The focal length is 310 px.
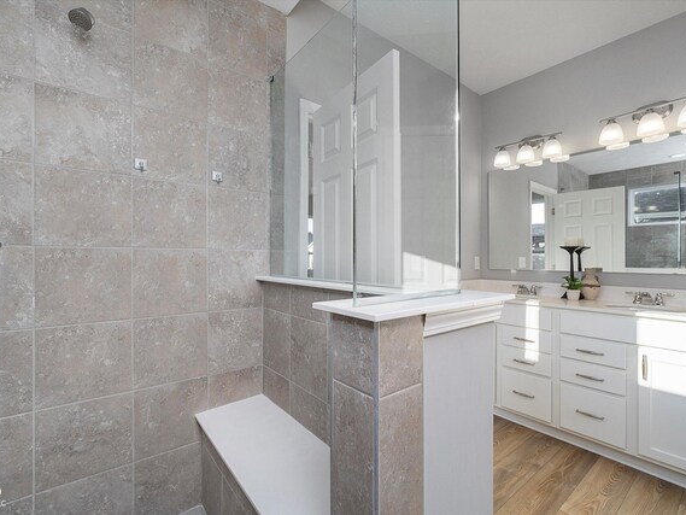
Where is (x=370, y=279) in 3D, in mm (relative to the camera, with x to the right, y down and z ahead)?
(96, 75, 1079)

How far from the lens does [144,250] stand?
1409 mm

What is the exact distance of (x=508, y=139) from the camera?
287cm

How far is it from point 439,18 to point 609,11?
5.87ft

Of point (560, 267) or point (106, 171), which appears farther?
point (560, 267)

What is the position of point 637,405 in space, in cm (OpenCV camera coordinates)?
(166, 84, 177)

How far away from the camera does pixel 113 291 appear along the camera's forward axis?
1.34 meters

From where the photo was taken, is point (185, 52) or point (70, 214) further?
point (185, 52)

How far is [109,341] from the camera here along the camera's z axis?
4.34 feet

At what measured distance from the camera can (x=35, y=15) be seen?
1.18 metres

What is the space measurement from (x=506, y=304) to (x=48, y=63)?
112 inches

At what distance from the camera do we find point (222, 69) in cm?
164

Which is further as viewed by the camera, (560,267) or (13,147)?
(560,267)

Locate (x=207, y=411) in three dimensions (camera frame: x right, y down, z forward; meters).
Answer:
(-0.68, 0.78, 1.58)

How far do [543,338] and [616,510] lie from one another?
0.94 m

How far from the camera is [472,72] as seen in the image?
273 centimetres

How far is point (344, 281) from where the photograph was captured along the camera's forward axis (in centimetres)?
137

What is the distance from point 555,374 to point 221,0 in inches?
118

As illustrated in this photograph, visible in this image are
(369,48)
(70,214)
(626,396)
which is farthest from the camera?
(626,396)

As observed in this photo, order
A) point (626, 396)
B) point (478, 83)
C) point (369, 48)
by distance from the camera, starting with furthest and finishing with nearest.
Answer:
point (478, 83)
point (626, 396)
point (369, 48)

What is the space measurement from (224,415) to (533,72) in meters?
3.41

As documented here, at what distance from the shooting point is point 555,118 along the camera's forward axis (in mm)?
2570

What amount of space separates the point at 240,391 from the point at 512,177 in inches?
109
